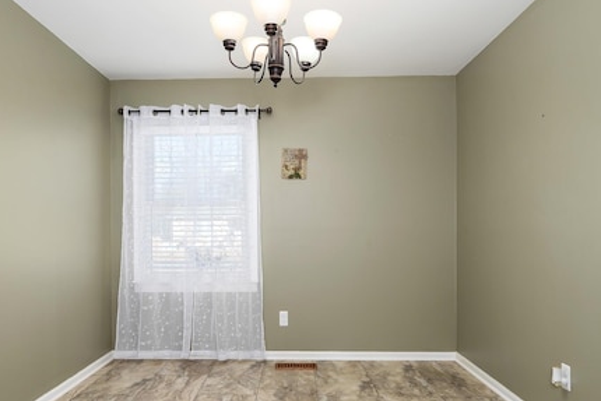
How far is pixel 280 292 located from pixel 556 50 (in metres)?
2.62

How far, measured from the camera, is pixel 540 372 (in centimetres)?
246

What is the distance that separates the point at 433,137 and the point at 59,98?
3.06 meters

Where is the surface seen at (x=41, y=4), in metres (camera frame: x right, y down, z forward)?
(-1.58, -1.18, 2.54)

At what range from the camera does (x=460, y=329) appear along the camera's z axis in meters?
3.64

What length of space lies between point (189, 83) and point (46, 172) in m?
1.55

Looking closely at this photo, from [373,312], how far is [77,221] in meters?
2.60

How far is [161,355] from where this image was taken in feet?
11.6

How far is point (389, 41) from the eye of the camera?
316 centimetres

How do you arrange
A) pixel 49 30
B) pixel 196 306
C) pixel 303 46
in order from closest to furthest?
pixel 303 46 < pixel 49 30 < pixel 196 306

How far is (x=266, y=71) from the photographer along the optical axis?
145 inches

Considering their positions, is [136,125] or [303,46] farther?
[136,125]

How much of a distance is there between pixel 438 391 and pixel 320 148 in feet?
7.15

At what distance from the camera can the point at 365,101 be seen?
3.85 metres

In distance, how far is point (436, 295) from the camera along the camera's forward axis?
147 inches

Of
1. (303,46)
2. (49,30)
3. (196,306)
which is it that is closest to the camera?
(303,46)

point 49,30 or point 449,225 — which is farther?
point 449,225

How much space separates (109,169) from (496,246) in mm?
3279

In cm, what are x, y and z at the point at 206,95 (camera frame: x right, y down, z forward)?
(-86, -94, 380)

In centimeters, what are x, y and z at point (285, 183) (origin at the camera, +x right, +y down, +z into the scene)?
(-14, -14, 377)

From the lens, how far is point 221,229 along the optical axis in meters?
3.65

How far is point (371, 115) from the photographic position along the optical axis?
384 centimetres

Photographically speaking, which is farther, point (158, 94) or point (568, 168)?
point (158, 94)
